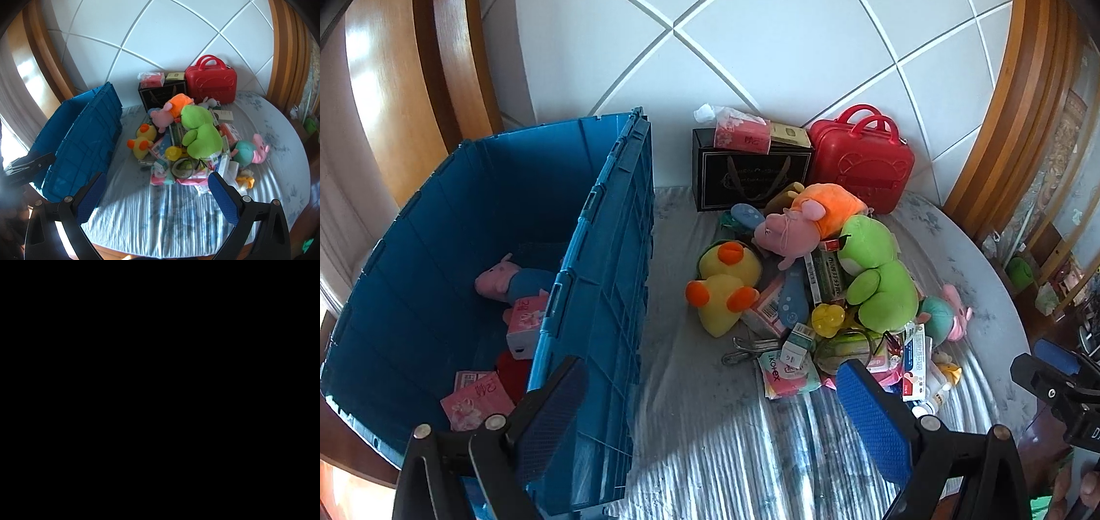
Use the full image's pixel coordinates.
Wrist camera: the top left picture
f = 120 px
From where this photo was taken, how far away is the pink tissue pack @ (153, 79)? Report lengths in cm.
About 60.7 cm from the camera.
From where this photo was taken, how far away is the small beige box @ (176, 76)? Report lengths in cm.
About 66.1 cm from the camera.
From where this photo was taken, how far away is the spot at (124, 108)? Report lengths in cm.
About 93.0 cm from the camera.
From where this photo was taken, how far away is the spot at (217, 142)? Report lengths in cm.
About 37.1 cm from the camera.
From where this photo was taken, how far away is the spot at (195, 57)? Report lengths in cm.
About 62.7 cm from the camera.
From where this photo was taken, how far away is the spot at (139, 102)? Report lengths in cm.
About 89.9 cm from the camera.
